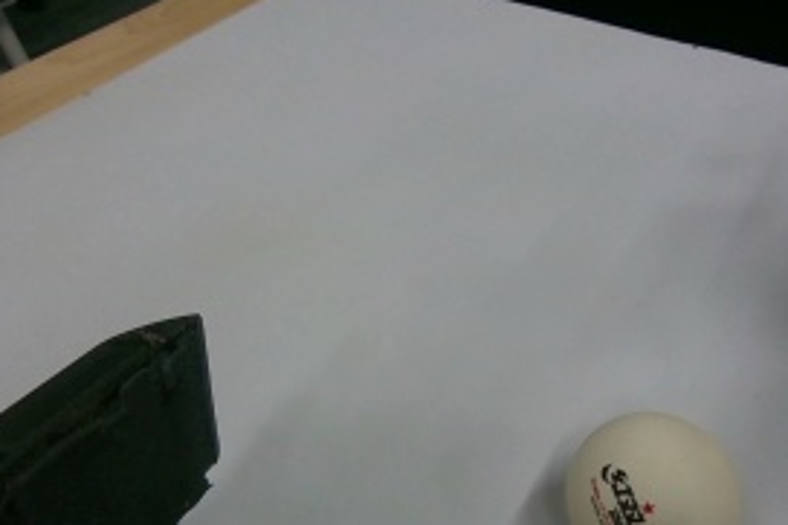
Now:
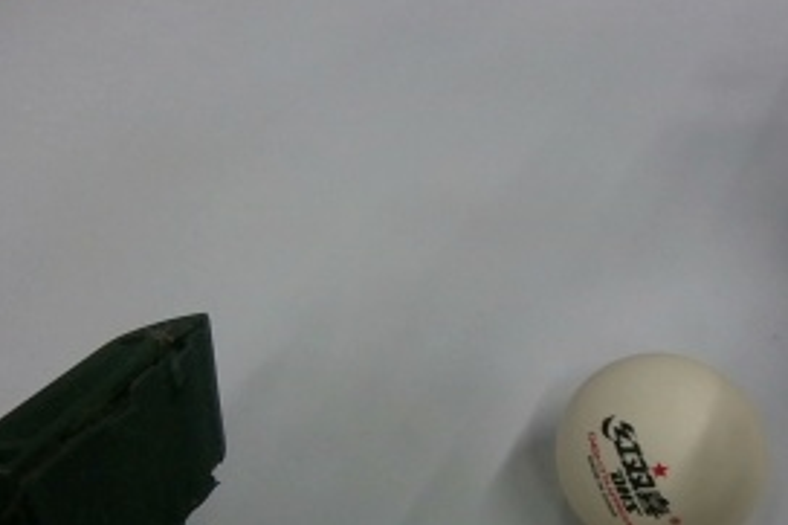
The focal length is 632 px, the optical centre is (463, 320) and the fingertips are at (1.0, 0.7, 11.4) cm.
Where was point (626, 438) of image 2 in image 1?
[620, 482]
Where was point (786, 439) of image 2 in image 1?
[767, 484]
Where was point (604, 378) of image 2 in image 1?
[604, 432]
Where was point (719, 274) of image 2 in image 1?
[709, 341]
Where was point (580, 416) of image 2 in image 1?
[585, 465]
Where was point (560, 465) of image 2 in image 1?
[569, 506]
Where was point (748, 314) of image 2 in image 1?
[735, 376]
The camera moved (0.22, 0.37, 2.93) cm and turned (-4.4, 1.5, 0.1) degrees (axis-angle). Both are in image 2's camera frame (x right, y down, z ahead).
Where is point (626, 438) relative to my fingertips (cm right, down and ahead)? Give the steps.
In image 1: (620, 482)
Lens distortion: small
Without the rotation = (620, 482) rotated by (4.4, -1.5, -0.1) degrees = (600, 430)
Disparity in x = 600 - 626 = -26 px
Pixels from centre = 600 - 463 = 137 px
Depth = (focal length · move right - pixels from centre · move ahead) / disparity = (632 · 0.22 - 137 · 2.93) / (-26) = (139.04 - 401.41) / (-26) = -262.37 / (-26) = 10.1 cm
Right of the camera = (x - centre x) · depth / focal length = (626 - 463) · 10.1 / 632 = 2.6 cm
Down from the camera = (y - centre y) · depth / focal length = (438 - 320) · 10.1 / 632 = 1.9 cm
From the fingertips = (right, down, depth) - fingertips = (2.6, 1.9, 10.1) - (1.0, 0.7, 11.4) = (1.6, 1.2, -1.3) cm
Is that point where the fingertips would close? yes
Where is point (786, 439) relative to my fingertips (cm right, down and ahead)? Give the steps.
In image 1: (767, 484)
Lens distortion: small
Without the rotation = (767, 484) rotated by (4.4, -1.5, -0.1) degrees = (742, 431)
Disparity in x = 742 - 786 = -44 px
Pixels from centre = 742 - 463 = 279 px
Depth = (focal length · move right - pixels from centre · move ahead) / disparity = (632 · 0.22 - 279 · 2.93) / (-44) = (139.04 - 817.47) / (-44) = -678.43 / (-44) = 15.4 cm
Right of the camera = (x - centre x) · depth / focal length = (786 - 463) · 15.4 / 632 = 7.9 cm
Down from the camera = (y - centre y) · depth / focal length = (439 - 320) · 15.4 / 632 = 2.9 cm
From the fingertips = (right, down, depth) - fingertips = (7.9, 2.9, 15.4) - (1.0, 0.7, 11.4) = (6.9, 2.2, 4.0) cm
Is that point where the fingertips would close? no
